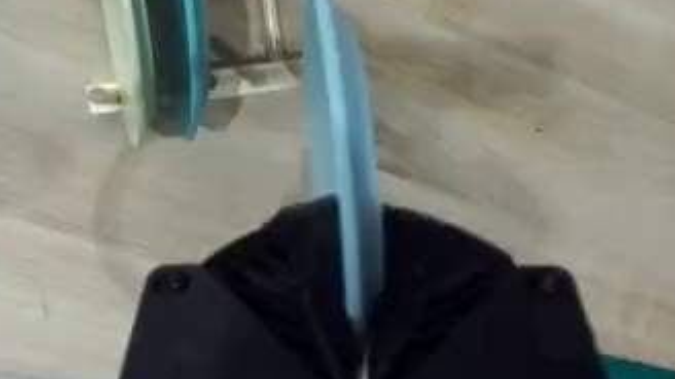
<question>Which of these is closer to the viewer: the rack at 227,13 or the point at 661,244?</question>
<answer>rack at 227,13</answer>
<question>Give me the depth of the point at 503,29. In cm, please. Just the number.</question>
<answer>45</answer>
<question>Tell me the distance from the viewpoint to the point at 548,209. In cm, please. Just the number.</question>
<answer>47</answer>
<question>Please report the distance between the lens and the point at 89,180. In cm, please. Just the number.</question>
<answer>42</answer>
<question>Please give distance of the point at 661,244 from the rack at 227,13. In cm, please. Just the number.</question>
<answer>31</answer>
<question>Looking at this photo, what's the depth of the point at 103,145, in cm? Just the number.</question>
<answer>41</answer>
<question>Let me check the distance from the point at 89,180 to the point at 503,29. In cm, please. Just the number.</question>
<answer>25</answer>
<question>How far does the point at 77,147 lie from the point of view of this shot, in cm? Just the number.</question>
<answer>41</answer>
